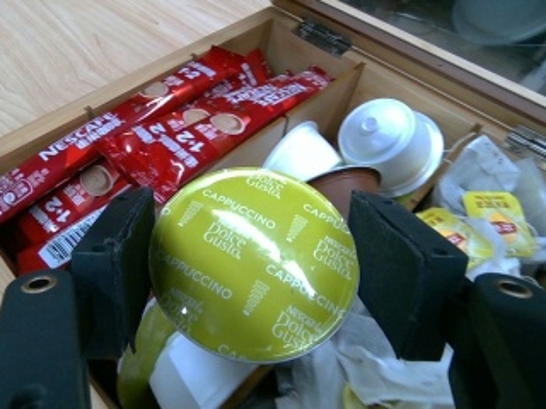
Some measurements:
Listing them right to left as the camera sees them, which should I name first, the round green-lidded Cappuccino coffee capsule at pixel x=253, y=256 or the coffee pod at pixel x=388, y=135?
the coffee pod
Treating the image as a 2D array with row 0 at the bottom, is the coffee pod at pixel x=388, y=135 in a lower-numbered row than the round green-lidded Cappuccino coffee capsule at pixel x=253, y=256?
no
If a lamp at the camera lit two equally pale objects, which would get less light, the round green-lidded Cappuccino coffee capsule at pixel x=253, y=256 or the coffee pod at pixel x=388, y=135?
the coffee pod
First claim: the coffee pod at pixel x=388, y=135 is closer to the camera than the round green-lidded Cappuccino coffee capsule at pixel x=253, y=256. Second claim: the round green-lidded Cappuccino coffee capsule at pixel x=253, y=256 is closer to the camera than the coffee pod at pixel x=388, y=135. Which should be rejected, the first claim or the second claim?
the first claim
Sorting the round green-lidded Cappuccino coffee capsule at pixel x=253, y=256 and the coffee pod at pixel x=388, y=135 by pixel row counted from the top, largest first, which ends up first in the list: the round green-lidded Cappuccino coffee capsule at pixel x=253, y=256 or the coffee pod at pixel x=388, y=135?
the round green-lidded Cappuccino coffee capsule
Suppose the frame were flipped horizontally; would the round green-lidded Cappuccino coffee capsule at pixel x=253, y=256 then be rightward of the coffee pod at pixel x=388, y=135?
yes
